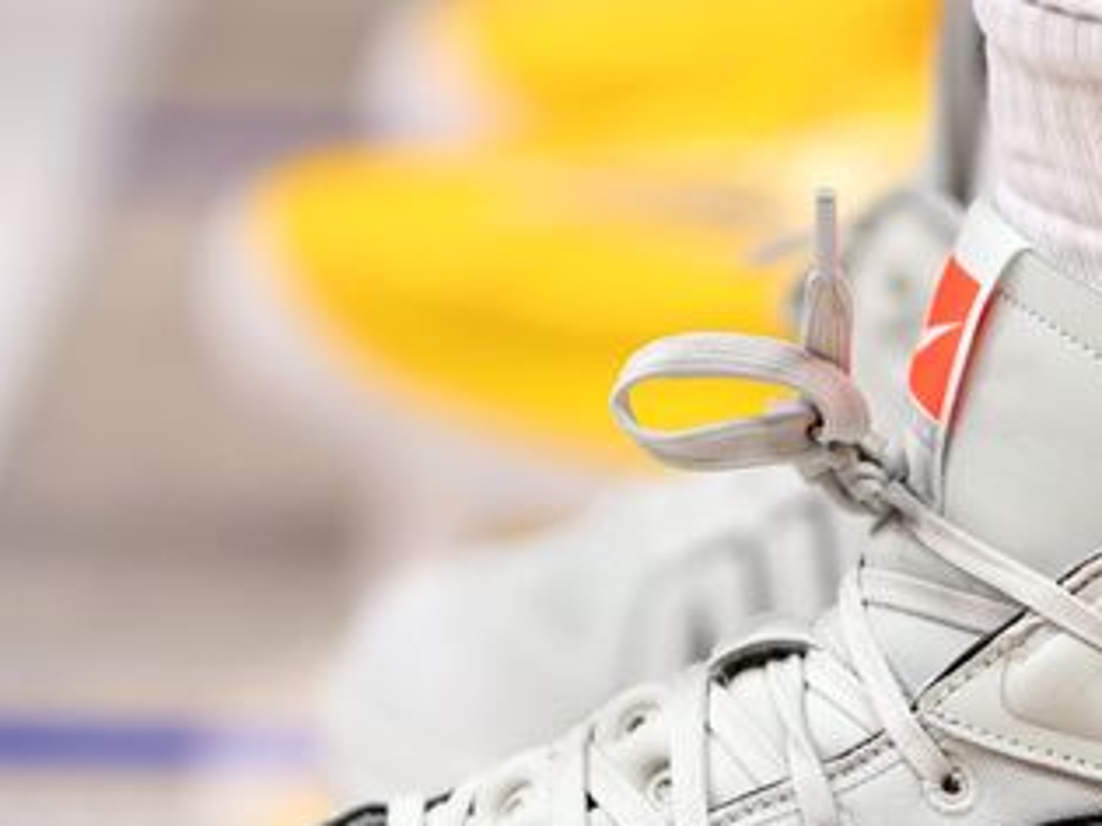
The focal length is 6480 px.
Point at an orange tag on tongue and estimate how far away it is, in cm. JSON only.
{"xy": [946, 341], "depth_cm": 93.7}
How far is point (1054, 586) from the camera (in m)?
0.923
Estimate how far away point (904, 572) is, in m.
0.947
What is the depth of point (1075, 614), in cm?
92.1
